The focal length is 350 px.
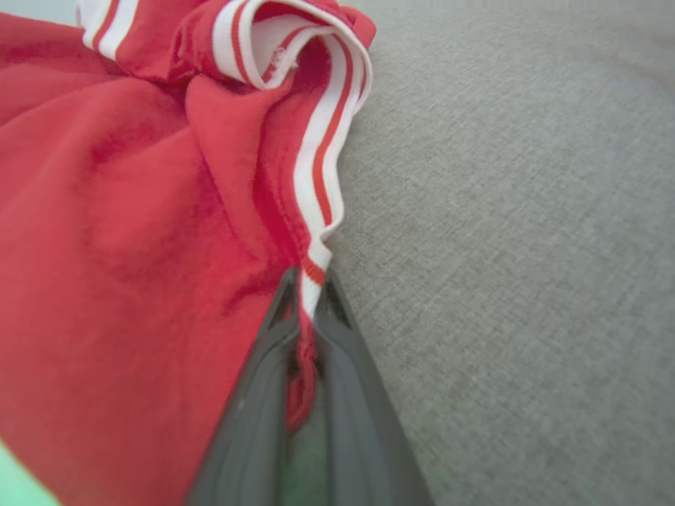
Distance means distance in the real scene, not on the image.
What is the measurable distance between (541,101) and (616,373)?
0.118m

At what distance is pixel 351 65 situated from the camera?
0.126 meters

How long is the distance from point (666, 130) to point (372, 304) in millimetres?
138

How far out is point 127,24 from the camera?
0.399ft

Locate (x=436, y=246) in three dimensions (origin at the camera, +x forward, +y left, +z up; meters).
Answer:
(0.112, -0.031, 0.002)

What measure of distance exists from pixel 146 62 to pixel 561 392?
167 millimetres

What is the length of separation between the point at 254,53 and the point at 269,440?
11.4 centimetres

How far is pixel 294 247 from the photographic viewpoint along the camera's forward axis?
0.100 meters

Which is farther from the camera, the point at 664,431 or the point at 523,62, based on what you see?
the point at 523,62

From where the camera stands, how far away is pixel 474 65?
18.4 centimetres

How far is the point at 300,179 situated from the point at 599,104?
0.441 ft

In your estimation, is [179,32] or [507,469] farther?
[179,32]

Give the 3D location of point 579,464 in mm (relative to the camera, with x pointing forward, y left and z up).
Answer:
(78, -51, -45)

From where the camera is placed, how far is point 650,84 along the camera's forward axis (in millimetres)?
158

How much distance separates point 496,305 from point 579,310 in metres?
0.021

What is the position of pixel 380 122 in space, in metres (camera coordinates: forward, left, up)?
(0.159, -0.019, 0.059)

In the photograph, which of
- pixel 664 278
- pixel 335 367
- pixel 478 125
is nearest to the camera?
pixel 335 367

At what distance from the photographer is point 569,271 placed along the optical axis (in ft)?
0.344

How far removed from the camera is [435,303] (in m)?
0.100

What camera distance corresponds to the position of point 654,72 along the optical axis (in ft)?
0.537

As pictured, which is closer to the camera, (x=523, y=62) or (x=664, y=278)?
(x=664, y=278)

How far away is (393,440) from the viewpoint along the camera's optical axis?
0.059m

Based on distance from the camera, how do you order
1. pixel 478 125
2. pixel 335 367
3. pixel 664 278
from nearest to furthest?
pixel 335 367 < pixel 664 278 < pixel 478 125
